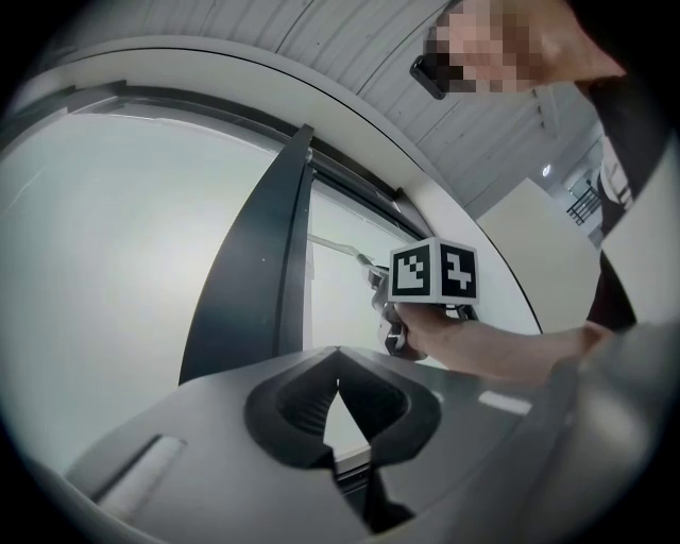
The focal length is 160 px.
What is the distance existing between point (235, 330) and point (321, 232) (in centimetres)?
37.5

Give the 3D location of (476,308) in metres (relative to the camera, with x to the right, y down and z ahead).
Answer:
(0.670, 0.179, 0.641)

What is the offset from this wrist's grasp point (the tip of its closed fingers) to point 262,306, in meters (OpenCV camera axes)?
(-0.083, -0.020, 0.035)

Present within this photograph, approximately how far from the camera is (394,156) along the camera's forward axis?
106.4 centimetres

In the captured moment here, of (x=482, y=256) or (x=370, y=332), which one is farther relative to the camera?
(x=482, y=256)

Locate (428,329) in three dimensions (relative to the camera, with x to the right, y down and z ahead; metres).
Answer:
(0.101, 0.066, 0.164)

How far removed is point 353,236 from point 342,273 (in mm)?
188

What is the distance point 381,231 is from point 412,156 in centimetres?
98.0

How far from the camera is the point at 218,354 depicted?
3.96 inches

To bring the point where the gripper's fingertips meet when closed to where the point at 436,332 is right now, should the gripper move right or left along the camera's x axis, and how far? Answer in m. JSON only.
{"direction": "right", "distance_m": 0.098}

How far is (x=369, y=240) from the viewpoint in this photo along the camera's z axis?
595 millimetres

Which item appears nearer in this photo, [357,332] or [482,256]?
[357,332]

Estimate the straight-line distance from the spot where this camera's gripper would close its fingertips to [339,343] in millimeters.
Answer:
203

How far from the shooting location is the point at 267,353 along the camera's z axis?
0.12 meters

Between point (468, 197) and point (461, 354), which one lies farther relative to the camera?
point (468, 197)

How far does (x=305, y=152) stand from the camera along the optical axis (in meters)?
0.46

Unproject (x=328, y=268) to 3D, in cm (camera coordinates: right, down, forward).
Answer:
(-2.9, -1.0, 39.0)

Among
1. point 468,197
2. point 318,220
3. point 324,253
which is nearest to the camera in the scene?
point 324,253

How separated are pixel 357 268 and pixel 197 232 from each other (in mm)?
389

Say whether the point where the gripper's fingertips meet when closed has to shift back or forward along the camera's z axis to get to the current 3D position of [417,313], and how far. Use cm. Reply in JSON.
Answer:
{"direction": "forward", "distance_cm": 6.7}

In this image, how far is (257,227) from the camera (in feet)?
0.62

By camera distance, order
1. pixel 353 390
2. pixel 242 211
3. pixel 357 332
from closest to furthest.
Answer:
pixel 353 390, pixel 242 211, pixel 357 332

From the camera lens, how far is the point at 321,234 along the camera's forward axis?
0.45 meters

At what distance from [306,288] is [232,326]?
7.96 inches

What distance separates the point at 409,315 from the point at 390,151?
1.33m

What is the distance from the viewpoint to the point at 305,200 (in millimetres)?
343

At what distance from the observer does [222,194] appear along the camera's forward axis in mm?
302
